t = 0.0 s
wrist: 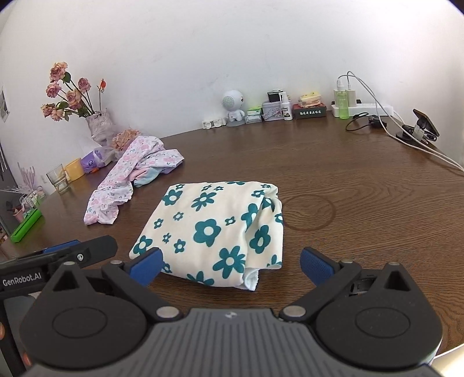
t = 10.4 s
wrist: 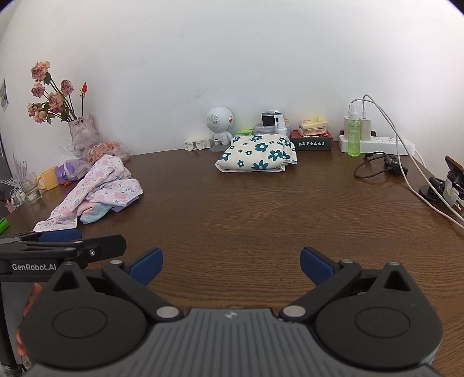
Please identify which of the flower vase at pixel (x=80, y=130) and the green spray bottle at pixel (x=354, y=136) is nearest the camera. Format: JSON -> {"answer": "green spray bottle"}
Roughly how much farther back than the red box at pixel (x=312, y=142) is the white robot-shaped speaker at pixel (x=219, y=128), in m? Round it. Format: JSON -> {"answer_m": 0.10}
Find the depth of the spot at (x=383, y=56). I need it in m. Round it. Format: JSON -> {"answer_m": 0.41}
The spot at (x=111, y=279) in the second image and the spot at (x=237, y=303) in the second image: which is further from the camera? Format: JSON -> {"answer": "spot at (x=237, y=303) in the second image"}
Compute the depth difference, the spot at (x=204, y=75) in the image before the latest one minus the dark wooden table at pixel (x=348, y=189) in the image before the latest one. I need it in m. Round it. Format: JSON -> {"answer_m": 0.45}
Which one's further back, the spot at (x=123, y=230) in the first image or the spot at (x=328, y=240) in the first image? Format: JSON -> {"answer": "spot at (x=123, y=230) in the first image"}
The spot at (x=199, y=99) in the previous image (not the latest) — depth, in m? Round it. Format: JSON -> {"answer_m": 0.80}
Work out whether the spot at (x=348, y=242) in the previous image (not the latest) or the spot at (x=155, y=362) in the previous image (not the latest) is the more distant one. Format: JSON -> {"answer": "spot at (x=348, y=242) in the previous image (not the latest)"}
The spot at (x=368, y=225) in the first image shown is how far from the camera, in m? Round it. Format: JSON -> {"answer_m": 0.22}
